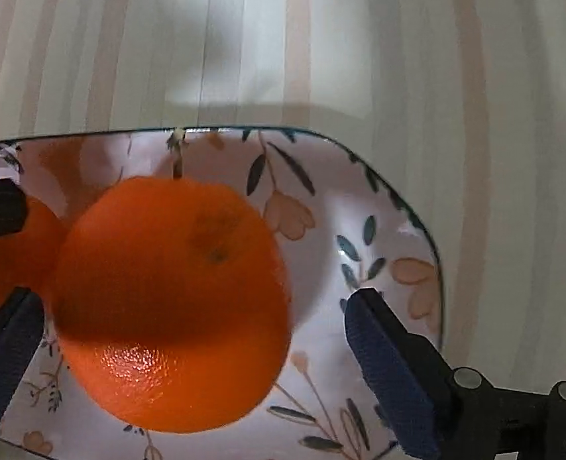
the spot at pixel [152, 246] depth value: 10.7 cm
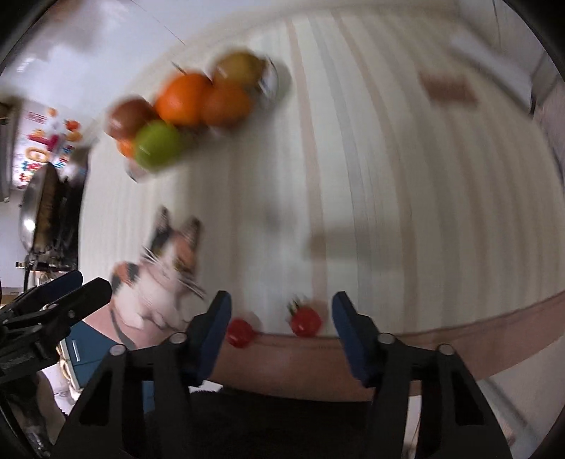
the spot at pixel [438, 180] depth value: 15.9 cm
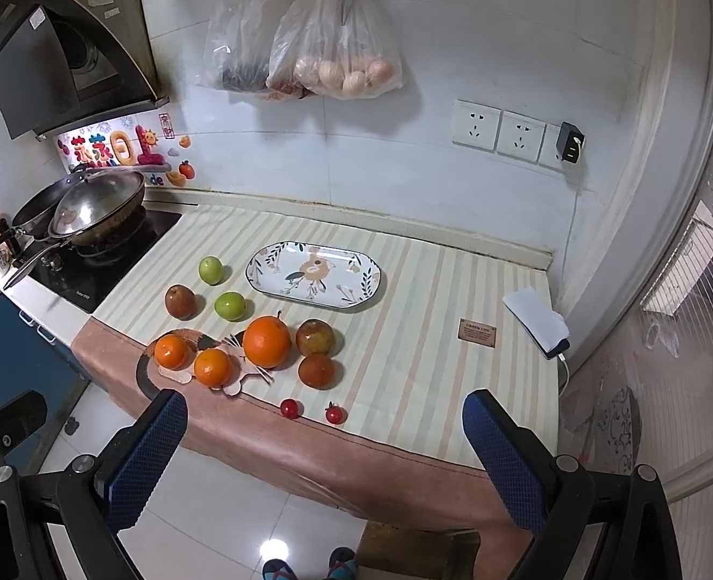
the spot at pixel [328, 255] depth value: 71.9 cm
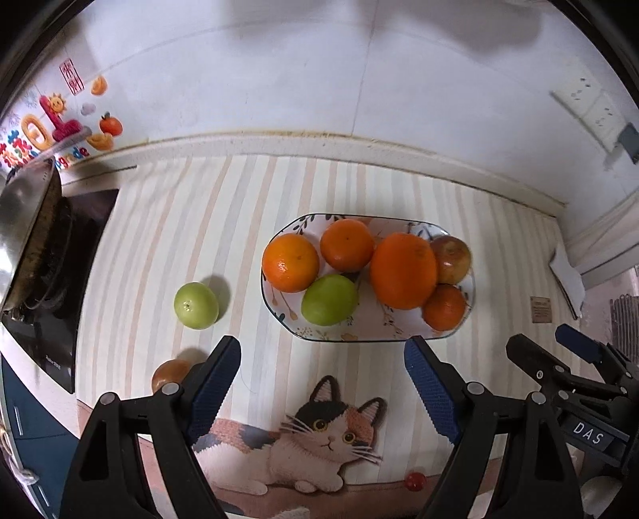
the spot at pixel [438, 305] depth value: 25.1 cm
